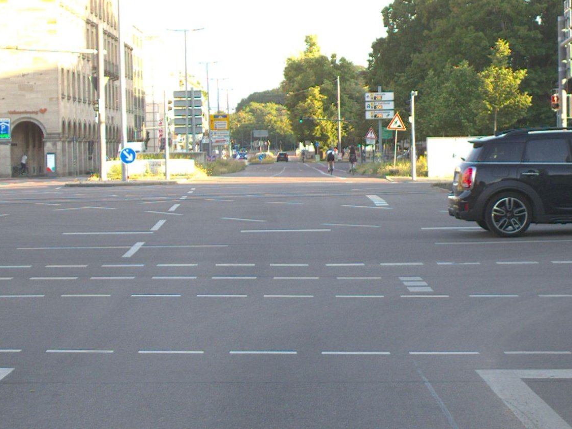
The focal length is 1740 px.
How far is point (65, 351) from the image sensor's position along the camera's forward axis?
13341 millimetres

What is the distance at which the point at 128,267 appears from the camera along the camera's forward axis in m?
21.6

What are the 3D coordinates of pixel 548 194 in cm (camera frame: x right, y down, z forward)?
(390, -29, 2585)

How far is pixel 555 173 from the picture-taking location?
25.9m

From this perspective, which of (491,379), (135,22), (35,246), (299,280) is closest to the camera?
(491,379)

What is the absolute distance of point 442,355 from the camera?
13285 millimetres

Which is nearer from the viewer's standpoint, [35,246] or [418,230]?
[35,246]

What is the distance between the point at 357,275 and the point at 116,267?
3144mm

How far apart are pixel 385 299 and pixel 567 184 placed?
8935mm

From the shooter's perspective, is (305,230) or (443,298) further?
(305,230)

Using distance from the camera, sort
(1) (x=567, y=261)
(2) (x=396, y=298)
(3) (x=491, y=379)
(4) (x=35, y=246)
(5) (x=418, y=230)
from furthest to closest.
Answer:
(5) (x=418, y=230), (4) (x=35, y=246), (1) (x=567, y=261), (2) (x=396, y=298), (3) (x=491, y=379)

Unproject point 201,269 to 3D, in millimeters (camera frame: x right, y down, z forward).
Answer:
(-1032, 666, 21249)

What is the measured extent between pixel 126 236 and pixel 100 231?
1291 millimetres

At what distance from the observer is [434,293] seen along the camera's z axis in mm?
18126

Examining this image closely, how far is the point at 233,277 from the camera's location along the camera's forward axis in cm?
2008

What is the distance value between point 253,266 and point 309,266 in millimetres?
703

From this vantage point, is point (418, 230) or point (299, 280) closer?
point (299, 280)

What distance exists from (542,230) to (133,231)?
6674 mm

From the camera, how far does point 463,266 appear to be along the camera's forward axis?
70.6ft

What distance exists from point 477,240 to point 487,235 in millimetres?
1096

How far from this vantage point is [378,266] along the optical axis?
21488mm

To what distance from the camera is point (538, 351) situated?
534 inches

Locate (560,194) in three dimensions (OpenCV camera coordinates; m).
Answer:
(4.08, -0.29, 25.87)
